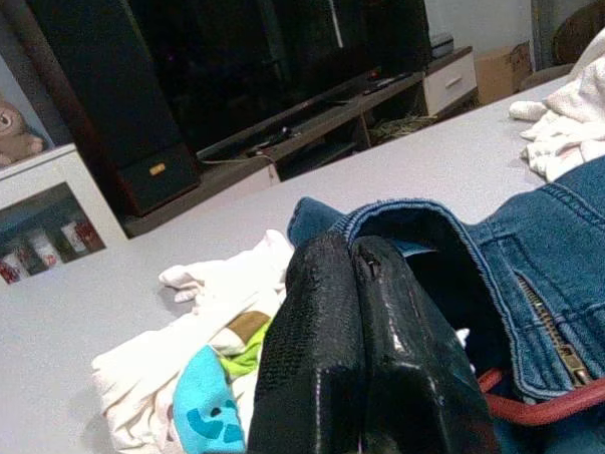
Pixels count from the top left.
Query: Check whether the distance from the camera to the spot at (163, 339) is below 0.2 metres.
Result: no
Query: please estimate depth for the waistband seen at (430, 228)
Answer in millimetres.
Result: 109 millimetres
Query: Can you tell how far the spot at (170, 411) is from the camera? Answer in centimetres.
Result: 28.8 centimetres
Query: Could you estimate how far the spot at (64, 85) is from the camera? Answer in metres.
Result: 1.093 metres
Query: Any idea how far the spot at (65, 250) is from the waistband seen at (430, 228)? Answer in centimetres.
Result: 120.1 centimetres
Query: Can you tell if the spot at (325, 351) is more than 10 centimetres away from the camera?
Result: no
